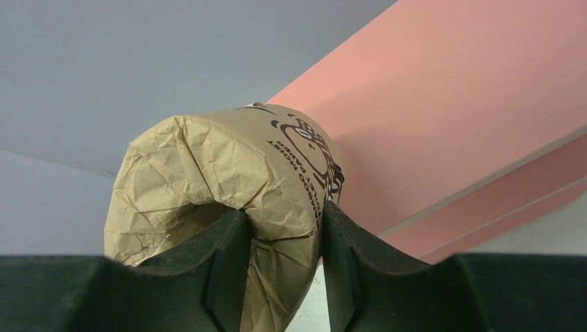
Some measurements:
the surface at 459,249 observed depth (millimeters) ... 479
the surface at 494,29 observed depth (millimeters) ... 212
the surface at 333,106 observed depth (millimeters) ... 268
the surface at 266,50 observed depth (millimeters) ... 511
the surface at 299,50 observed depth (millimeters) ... 517
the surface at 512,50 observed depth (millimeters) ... 201
